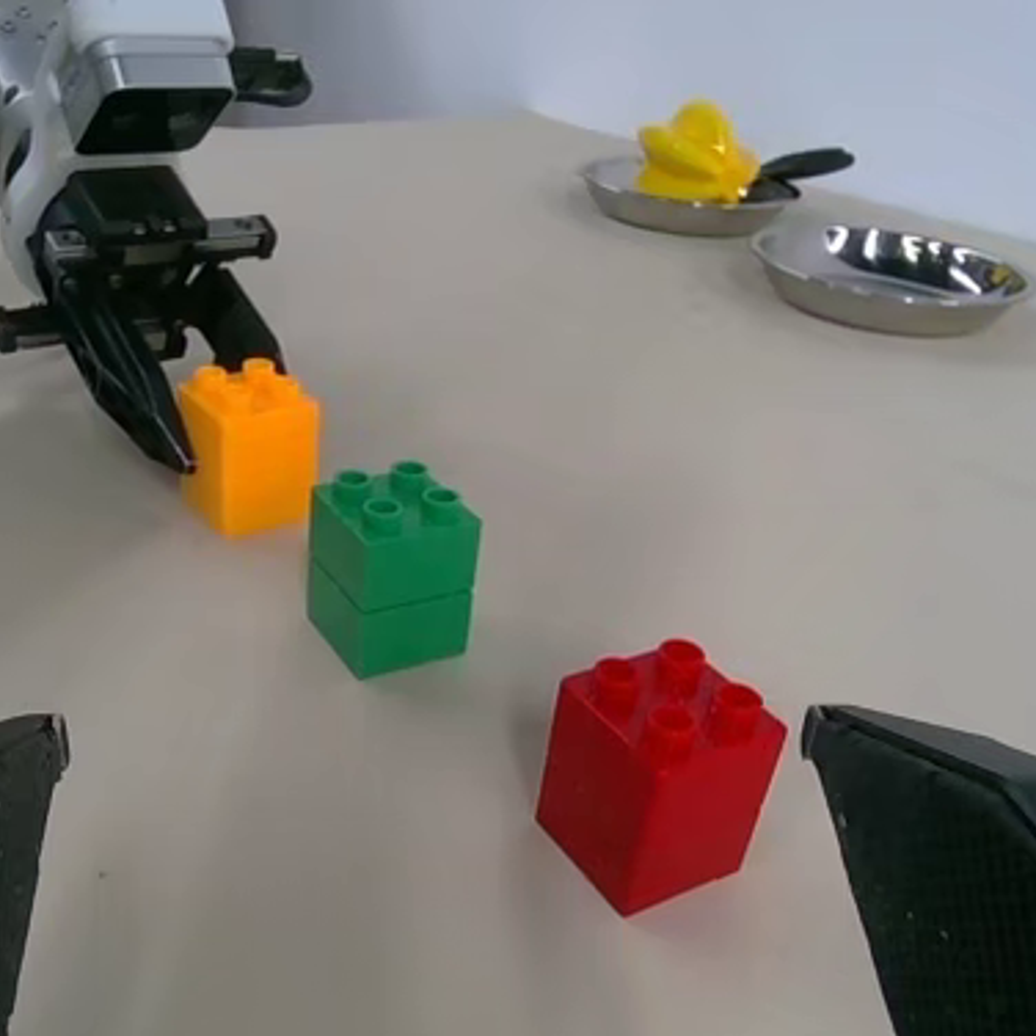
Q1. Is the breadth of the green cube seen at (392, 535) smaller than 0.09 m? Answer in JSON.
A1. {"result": true}

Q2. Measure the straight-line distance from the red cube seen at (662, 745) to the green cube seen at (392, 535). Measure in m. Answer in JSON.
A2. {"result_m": 0.087}

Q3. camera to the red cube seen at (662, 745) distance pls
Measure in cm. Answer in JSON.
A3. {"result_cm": 19.3}

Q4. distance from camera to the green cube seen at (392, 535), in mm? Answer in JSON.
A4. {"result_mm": 251}

